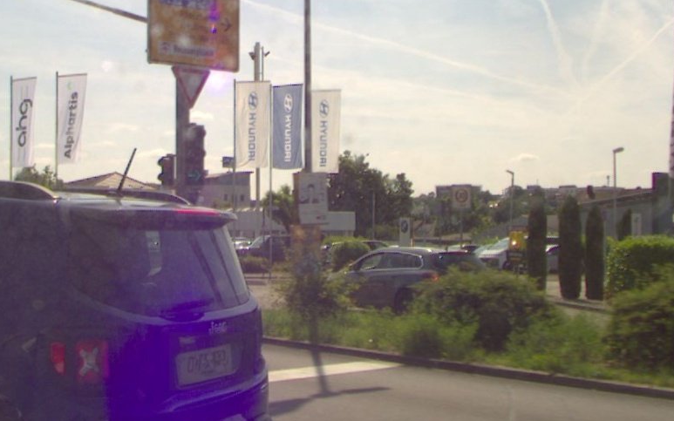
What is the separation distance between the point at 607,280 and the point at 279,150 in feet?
52.0

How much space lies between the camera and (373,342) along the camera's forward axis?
11666 mm

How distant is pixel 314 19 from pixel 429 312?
576 centimetres

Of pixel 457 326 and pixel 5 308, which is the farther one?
pixel 457 326

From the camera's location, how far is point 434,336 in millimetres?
10883

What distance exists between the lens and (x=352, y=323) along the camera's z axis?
1345 centimetres

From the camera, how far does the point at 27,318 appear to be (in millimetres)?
3000

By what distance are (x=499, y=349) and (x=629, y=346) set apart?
1818 millimetres

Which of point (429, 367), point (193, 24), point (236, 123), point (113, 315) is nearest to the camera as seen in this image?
point (113, 315)

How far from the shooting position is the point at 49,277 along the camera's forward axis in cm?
304

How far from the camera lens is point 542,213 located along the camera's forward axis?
2809cm

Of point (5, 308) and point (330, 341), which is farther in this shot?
point (330, 341)

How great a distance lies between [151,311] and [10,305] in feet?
1.93

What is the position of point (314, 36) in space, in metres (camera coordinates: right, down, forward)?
(-0.43, -2.90, 14.92)

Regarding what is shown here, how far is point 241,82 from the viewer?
121ft

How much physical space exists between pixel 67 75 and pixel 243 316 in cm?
3333

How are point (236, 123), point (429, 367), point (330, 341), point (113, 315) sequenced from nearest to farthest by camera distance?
1. point (113, 315)
2. point (429, 367)
3. point (330, 341)
4. point (236, 123)

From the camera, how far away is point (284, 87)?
37786mm

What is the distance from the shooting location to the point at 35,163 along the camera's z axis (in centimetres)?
3394

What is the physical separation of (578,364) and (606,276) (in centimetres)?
1727

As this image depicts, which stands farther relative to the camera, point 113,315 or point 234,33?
point 234,33

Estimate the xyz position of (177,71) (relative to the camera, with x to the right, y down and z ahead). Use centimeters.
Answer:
(-300, -250, 1576)

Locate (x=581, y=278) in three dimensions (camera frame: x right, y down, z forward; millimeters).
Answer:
(6628, 1821, 25342)
